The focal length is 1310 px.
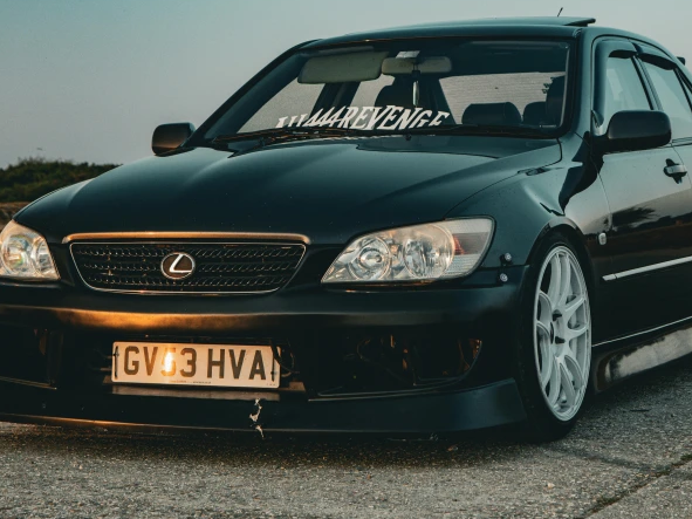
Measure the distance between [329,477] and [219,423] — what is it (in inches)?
15.5

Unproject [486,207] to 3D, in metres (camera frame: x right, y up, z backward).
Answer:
(0.46, 0.17, -4.30)

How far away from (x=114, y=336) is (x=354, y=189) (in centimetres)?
92

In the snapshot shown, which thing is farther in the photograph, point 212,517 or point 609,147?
point 609,147

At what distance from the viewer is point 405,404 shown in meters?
4.08

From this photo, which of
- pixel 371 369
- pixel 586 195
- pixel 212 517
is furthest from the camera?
pixel 586 195

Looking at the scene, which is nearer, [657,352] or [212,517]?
[212,517]

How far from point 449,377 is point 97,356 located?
117 cm

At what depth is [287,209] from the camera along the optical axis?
4.29m

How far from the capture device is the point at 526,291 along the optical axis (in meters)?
4.30

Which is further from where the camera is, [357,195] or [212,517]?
[357,195]

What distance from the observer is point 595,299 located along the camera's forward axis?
492cm

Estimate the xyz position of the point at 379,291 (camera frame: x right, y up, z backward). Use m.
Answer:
(0.11, -0.10, -4.09)

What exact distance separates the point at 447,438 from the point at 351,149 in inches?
50.7

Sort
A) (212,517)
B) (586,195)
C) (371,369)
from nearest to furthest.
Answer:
(212,517) → (371,369) → (586,195)

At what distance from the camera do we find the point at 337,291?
410 cm

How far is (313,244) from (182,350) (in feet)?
1.80

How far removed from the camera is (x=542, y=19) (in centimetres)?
622

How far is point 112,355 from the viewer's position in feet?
14.2

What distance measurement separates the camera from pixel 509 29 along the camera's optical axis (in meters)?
5.82

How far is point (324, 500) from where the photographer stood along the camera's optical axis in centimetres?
371

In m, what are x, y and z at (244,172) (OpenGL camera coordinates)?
(-0.36, 0.31, -4.68)

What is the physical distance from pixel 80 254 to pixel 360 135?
1309 millimetres
